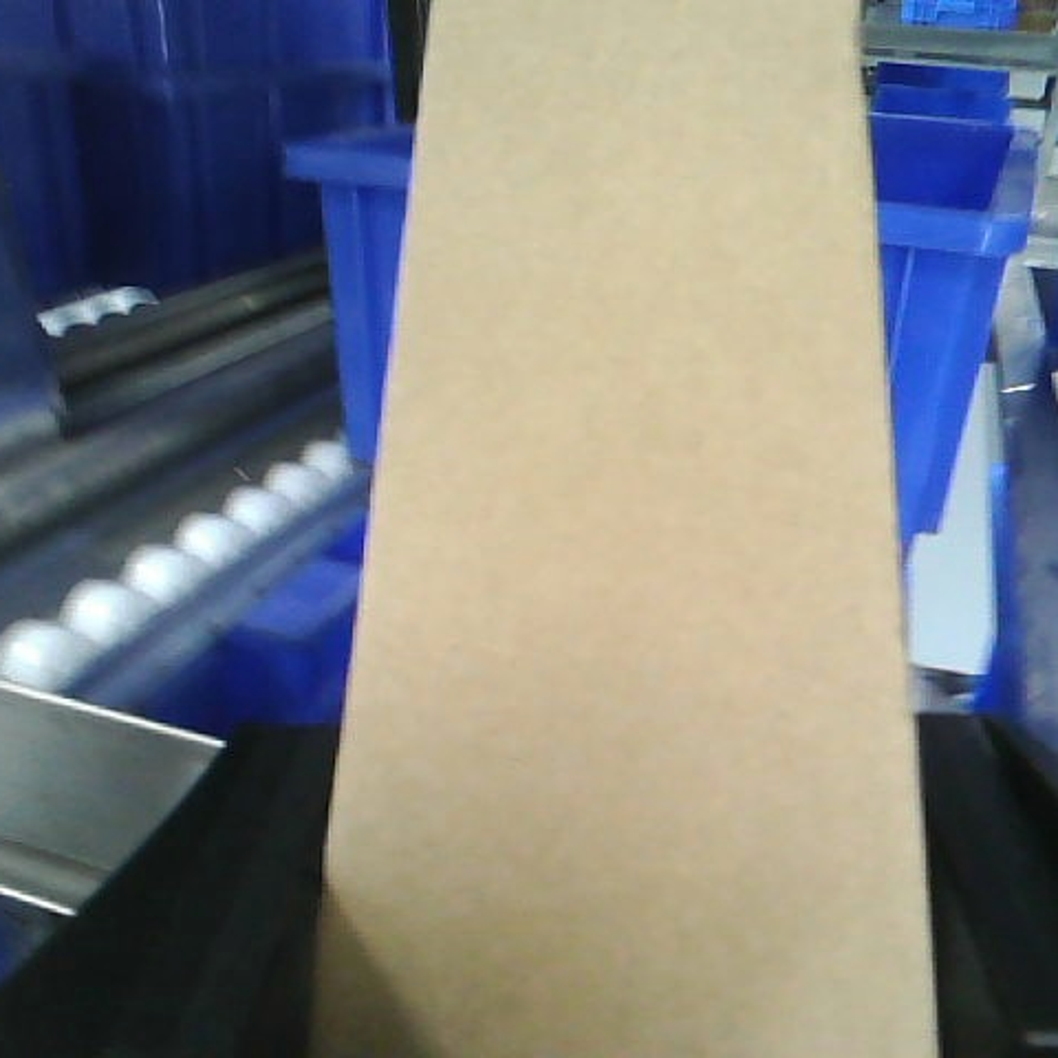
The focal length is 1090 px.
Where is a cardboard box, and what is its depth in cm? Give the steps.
Position in the image: (638, 488)
Endpoints: (371, 528), (895, 528)
Size in the image = 895 - 371 = 524 px
Real size ≈ 4.5 cm
Depth = focal length × real size / size in the image = 1090 × 4.5 / 524 = 9.4 cm
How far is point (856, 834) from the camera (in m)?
0.087
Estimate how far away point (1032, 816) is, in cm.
9.4
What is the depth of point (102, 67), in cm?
76.8
